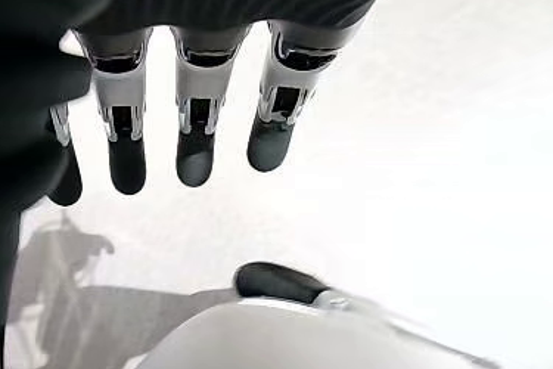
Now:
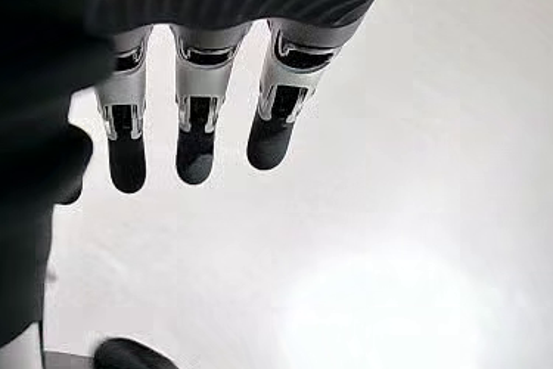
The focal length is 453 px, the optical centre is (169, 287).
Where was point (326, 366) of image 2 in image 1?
[488, 275]
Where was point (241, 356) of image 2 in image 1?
[391, 272]
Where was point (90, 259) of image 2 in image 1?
[227, 190]
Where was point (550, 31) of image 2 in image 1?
out of view
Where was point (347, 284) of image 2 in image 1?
[511, 185]
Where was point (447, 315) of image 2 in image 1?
out of view
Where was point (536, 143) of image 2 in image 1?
out of view
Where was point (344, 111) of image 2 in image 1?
out of view
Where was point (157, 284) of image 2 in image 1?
[296, 207]
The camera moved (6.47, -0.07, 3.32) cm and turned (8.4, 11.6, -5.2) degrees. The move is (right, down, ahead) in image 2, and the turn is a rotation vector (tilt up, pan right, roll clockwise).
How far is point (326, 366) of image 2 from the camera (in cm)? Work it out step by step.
Same point in image 1: (488, 275)
Lens distortion: small
Without the rotation = (488, 275) rotated by (-8.4, -11.6, 5.2) degrees = (366, 362)
Shift in x = 366 - 326 = 40 px
Pixels from centre = 366 - 169 = 197 px
Depth = (focal length × move right - pixels from centre × move ahead) / shift = (453 × 6.47 - 197 × 3.32) / 40 = (2930.91 - 654.04) / 40 = 2276.87 / 40 = 56.9 cm
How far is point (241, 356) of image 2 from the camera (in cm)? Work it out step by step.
Same point in image 1: (391, 272)
Lens distortion: small
Without the rotation = (391, 272) rotated by (-8.4, -11.6, 5.2) degrees = (285, 352)
Shift in x = 285 - 241 = 44 px
Pixels from centre = 285 - 169 = 116 px
Depth = (focal length × move right - pixels from centre × move ahead) / shift = (453 × 6.47 - 116 × 3.32) / 44 = (2930.91 - 385.12) / 44 = 2545.79 / 44 = 57.9 cm
